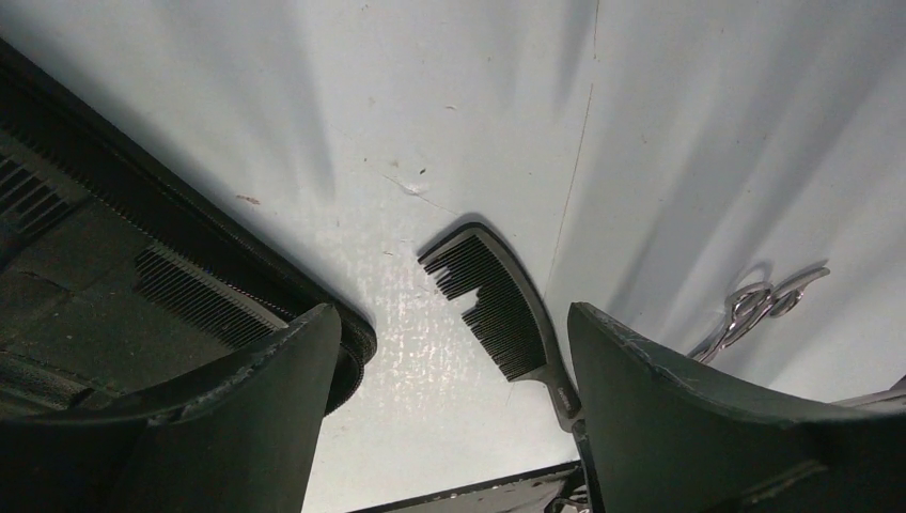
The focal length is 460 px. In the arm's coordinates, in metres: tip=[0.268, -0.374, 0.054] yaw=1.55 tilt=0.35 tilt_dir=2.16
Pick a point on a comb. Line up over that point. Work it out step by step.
Comb: pixel (470, 262)
Spot straight below the gripper: (420, 241)
Offset right in the picture: about 0.020 m
Offset up in the picture: about -0.015 m
Picture right, in the arm's axes = (cos(yaw), sin(yaw)) = (cos(1.55), sin(1.55)) = (0.021, 1.000)
Picture up, in the arm's axes = (-sin(yaw), cos(yaw)) = (-1.000, 0.021)
Move = offset right * picture right + offset up * picture up = 0.020 * (0.021, 1.000) + (-0.015) * (-1.000, 0.021) = (0.015, 0.020) m
Target = tip + move = (0.268, -0.374) + (0.015, 0.020) = (0.283, -0.354) m
Distance to move = sqrt(0.015^2 + 0.020^2) = 0.025 m
Lined up already (within 0.02 m)? 0.025 >= 0.02, so no
